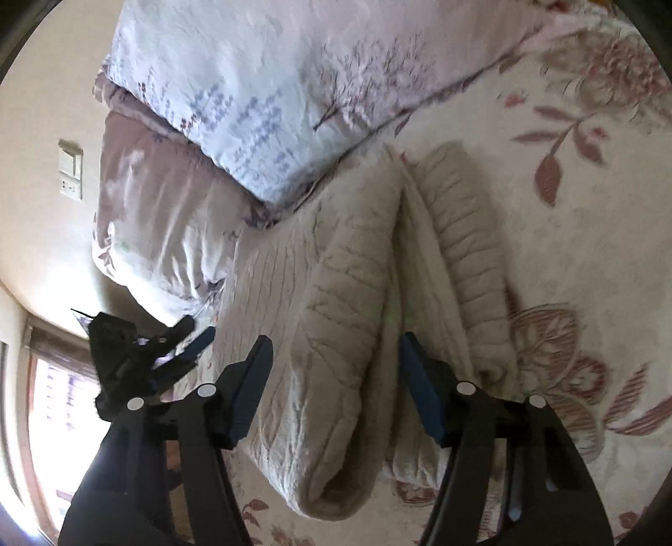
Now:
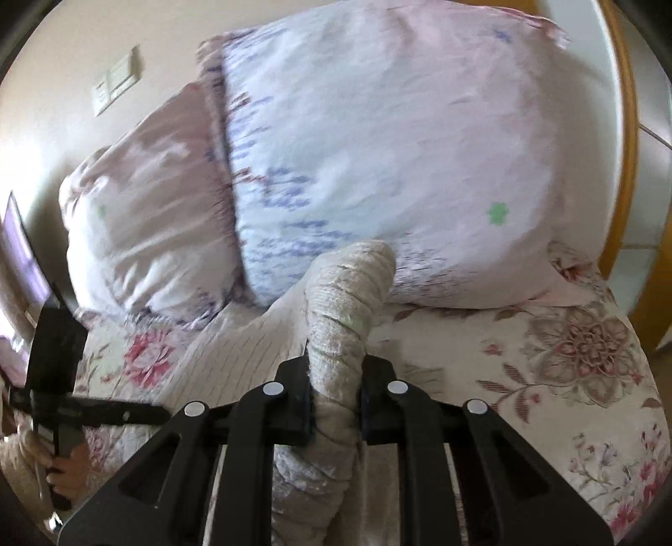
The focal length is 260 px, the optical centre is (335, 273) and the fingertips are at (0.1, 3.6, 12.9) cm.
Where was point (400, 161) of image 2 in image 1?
[260, 8]
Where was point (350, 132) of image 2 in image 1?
[210, 29]
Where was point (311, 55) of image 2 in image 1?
[147, 22]
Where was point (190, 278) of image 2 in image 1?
[212, 231]
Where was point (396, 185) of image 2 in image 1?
[274, 24]
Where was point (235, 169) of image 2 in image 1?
[178, 128]
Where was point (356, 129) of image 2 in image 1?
[212, 23]
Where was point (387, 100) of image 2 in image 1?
out of view
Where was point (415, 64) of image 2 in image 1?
out of view
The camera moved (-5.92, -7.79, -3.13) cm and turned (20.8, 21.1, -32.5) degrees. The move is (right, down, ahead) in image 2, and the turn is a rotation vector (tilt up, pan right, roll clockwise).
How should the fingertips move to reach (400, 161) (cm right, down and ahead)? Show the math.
Same point in image 1: (260, 8)
Lens distortion: too large to triangulate
Depth: about 21.1 cm
Right of the camera: about 5.8 cm
Down from the camera: about -10.0 cm
Offset = (right, down, depth) - fingertips = (5.8, -10.0, 21.1) - (0.1, 3.6, 12.9) = (5.7, -13.6, 8.2) cm
Between the fingers? no
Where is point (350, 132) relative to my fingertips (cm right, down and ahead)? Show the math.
Same point in image 1: (210, 29)
Lens distortion: too large to triangulate
Depth: about 21.3 cm
Right of the camera: about 1.4 cm
Down from the camera: about -13.0 cm
Offset = (right, down, depth) - fingertips = (1.4, -13.0, 21.3) - (0.1, 3.6, 12.9) = (1.3, -16.6, 8.4) cm
Between the fingers? no
